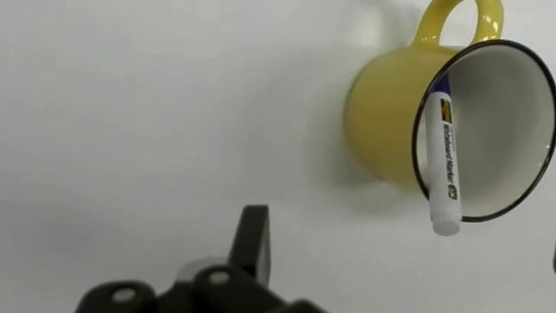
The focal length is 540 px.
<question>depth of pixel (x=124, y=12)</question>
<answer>~11.1 inches.</answer>
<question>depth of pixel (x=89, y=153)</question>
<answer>~11.4 inches.</answer>
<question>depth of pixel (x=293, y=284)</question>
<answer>~13.9 inches.</answer>
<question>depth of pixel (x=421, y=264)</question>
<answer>~15.2 inches.</answer>
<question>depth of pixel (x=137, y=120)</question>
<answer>~11.6 inches.</answer>
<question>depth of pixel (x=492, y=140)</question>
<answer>~12.4 inches.</answer>
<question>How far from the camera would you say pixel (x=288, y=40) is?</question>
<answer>~12.4 inches.</answer>
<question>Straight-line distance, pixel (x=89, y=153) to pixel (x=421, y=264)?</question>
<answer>~9.4 inches.</answer>
